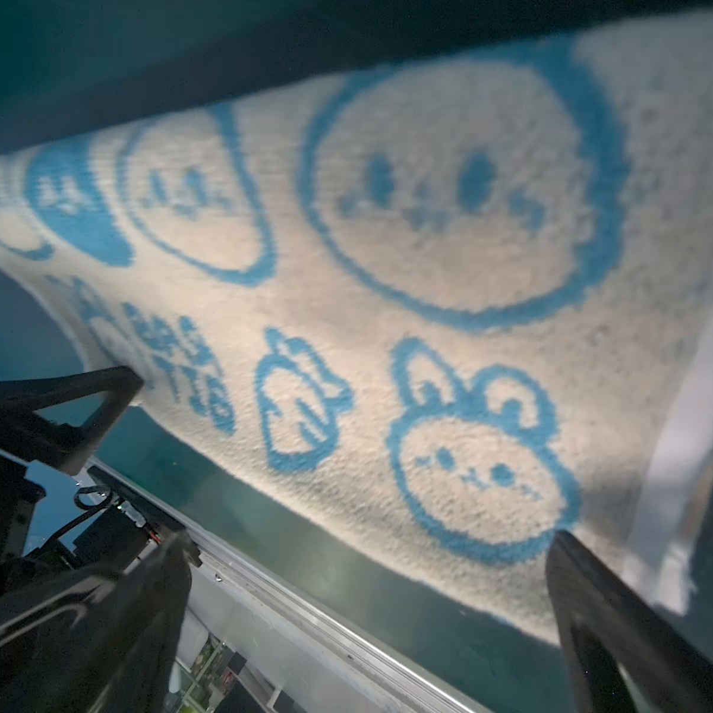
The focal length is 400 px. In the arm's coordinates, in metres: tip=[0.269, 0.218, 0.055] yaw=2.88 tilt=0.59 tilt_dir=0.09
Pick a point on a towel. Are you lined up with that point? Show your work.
Towel: pixel (448, 286)
Going straight down, the gripper lands at: (418, 448)
Gap right in the picture ≈ 0.002 m
Gap up in the picture ≈ 0.054 m
Picture right, in the arm's axes = (cos(yaw), sin(yaw)) = (cos(2.88), sin(2.88)) = (-0.966, 0.259)
Picture up, in the arm's axes = (-sin(yaw), cos(yaw)) = (-0.259, -0.966)
Move = gap right × picture right + gap up × picture up = 0.002 × (-0.966, 0.259) + 0.054 × (-0.259, -0.966) = (-0.016, -0.052) m
Target = tip + move = (0.269, 0.218) + (-0.016, -0.052) = (0.253, 0.166) m
Distance to move = √((-0.016)² + (-0.052)²) = 0.054 m
Lined up (within 0.02 m)? 0.054 ≥ 0.02, so no
